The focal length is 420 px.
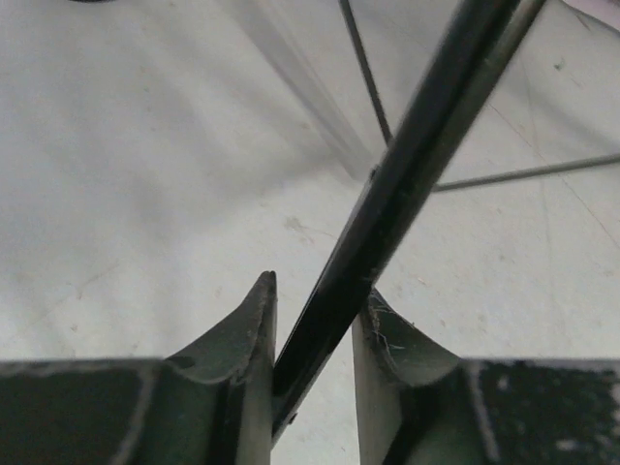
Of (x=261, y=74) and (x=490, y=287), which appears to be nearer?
(x=490, y=287)

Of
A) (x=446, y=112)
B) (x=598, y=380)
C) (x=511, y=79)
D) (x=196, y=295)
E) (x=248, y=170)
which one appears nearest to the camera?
(x=598, y=380)

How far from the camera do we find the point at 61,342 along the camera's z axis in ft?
0.826

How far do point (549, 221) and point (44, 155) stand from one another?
1.126 ft

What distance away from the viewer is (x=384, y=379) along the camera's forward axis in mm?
70

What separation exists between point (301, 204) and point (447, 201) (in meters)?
0.099

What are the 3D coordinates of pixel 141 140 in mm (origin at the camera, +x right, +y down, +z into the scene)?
(-112, -61, 283)

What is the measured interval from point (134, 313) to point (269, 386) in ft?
0.640

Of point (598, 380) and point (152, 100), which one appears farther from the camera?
point (152, 100)

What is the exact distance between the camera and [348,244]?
99mm

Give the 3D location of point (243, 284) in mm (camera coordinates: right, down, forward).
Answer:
(-41, 33, 264)

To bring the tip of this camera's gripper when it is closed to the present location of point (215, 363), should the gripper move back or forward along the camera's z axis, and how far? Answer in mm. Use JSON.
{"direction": "back", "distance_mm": 76}

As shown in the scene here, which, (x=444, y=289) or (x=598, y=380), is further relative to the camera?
(x=444, y=289)

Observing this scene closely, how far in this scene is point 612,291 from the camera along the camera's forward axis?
272mm

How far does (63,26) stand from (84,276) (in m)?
0.181

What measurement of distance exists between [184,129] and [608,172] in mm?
304

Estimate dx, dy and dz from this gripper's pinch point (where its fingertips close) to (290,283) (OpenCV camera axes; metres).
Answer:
(-0.017, 0.014, 0.115)

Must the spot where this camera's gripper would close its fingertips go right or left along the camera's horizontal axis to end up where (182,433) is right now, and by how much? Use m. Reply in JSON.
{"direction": "left", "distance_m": 0.019}

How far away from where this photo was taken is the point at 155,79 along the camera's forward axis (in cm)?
29.4

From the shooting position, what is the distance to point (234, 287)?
263 mm

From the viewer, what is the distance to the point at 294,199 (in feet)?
0.911

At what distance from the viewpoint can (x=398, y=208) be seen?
90 mm

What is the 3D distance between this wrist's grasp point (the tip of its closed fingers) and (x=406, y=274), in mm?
133

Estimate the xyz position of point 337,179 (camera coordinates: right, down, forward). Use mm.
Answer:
(19, -36, 282)

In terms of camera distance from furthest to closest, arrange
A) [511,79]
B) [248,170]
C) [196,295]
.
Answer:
[511,79], [248,170], [196,295]

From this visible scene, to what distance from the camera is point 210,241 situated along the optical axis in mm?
269

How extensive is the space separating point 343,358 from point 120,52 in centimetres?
26.0
